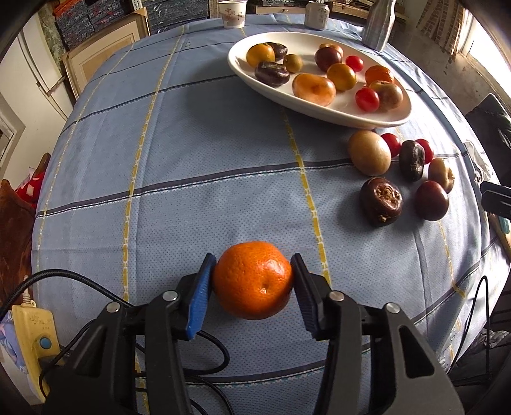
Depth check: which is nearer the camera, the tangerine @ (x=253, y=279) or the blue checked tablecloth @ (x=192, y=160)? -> The tangerine.
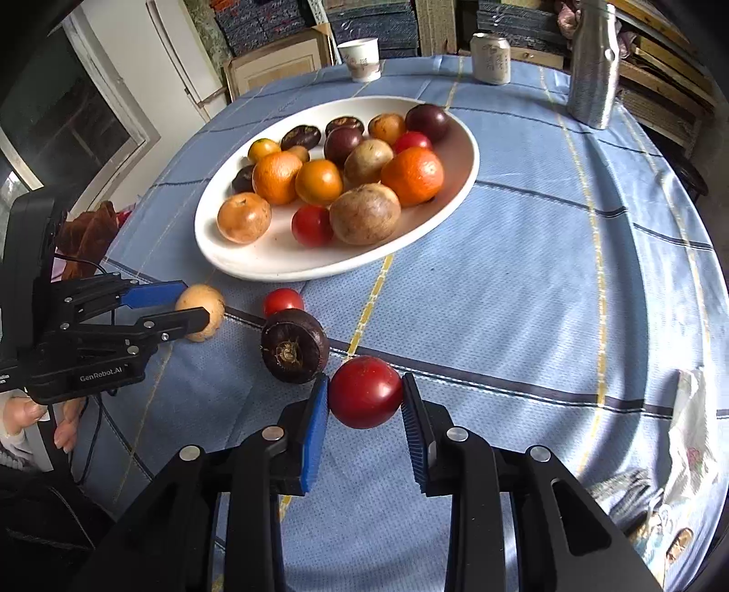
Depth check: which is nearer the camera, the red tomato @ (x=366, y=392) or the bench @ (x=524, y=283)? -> The red tomato.
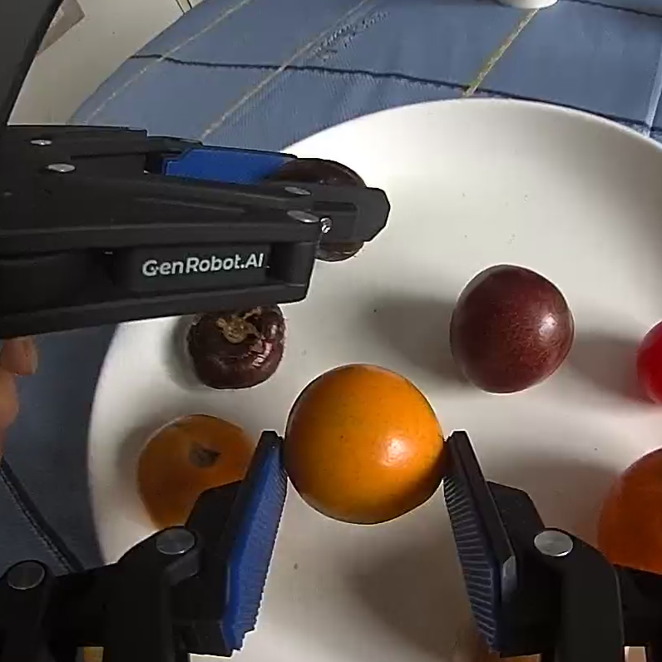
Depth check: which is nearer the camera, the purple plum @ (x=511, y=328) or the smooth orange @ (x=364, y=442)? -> The smooth orange.
